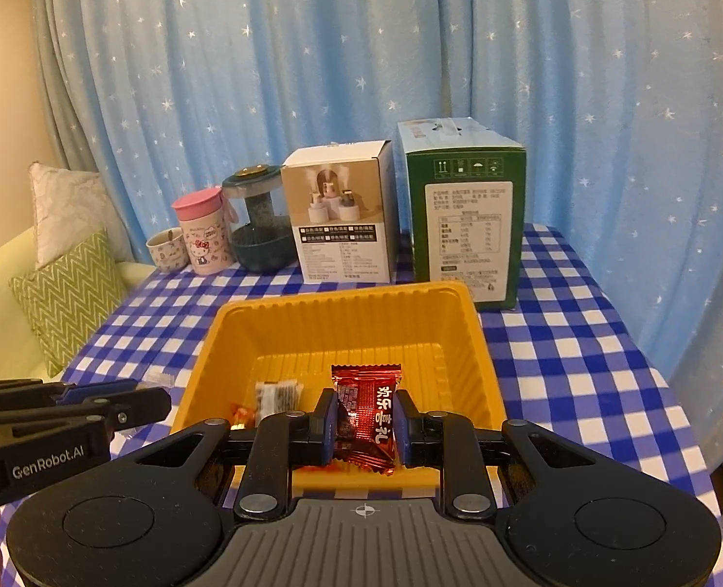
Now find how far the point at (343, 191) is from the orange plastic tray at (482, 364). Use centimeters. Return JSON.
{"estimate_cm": 28.5}
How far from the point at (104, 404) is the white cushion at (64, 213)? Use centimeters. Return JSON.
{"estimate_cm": 128.6}
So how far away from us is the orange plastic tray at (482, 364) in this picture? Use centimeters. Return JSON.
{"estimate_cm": 28.5}
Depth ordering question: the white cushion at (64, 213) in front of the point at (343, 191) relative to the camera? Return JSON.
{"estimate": false}
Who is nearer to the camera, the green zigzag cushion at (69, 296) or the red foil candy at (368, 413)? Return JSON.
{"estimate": "red foil candy"}
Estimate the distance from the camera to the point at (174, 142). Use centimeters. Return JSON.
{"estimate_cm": 87.0}
